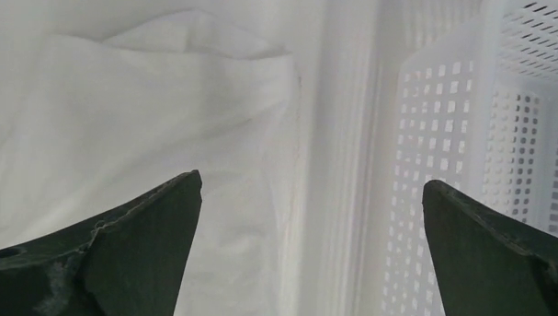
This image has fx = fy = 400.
Q: In this picture, how far from the camera is the spot at pixel (16, 204)?
A. 8.0 inches
B. 1.7 inches
C. 3.7 inches
D. 0.8 inches
A: A
Q: Which one is more distant from the lens: the spot at pixel (181, 251) or the spot at pixel (382, 224)?
A. the spot at pixel (181, 251)
B. the spot at pixel (382, 224)
A: B
Q: distance from camera to the spot at pixel (124, 240)?
A. 6.1 inches
B. 3.8 inches
C. 1.5 inches
D. 2.4 inches
A: B
Q: Calculate the distance from the spot at pixel (407, 304) to the spot at pixel (181, 251).
A. 6.4 inches
B. 3.7 inches
A: A
Q: Checking: how far is the spot at pixel (407, 304) from my camera right now?
A. 9.4 inches
B. 15.6 inches
A: A
Q: Depth estimate for the spot at pixel (224, 5), please.
A. 89.4 inches
B. 41.7 inches
C. 19.5 inches
D. 9.1 inches
A: D
Q: Where along the depth axis is the spot at pixel (503, 186), counting from the camera?
A. 13.5 inches
B. 7.9 inches
A: A
